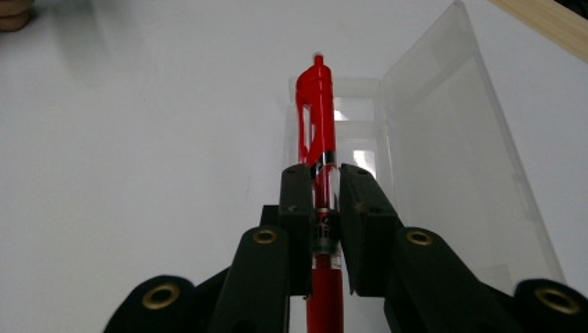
<question>I want the one farther from the camera, point x=458, y=52 or the red pen seen at x=316, y=117.</question>
<answer>point x=458, y=52</answer>
<question>How far is point x=474, y=294 from where the picture was taken in millimeters?</question>
<answer>50 mm</answer>
<question>What is the Euclidean distance between point x=452, y=210 and the red pen seen at x=316, y=117 in millimeters?</question>
<answer>96 mm</answer>
<question>How far does the camera sit from point x=452, y=210 in millimeters?</question>
<answer>151 mm</answer>
<question>What's the distance to the case seen at x=445, y=139 from the camera position in millimeters?</question>
<answer>163 mm</answer>
